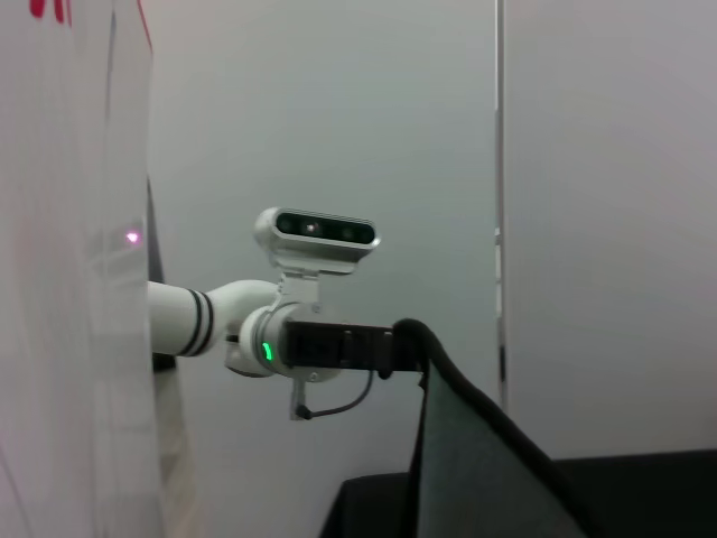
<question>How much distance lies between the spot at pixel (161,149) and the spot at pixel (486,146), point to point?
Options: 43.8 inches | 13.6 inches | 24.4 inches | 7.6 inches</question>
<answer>13.6 inches</answer>
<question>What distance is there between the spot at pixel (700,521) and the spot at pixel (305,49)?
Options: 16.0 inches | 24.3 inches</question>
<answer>24.3 inches</answer>
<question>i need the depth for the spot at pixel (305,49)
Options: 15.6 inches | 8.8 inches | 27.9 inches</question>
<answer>27.9 inches</answer>
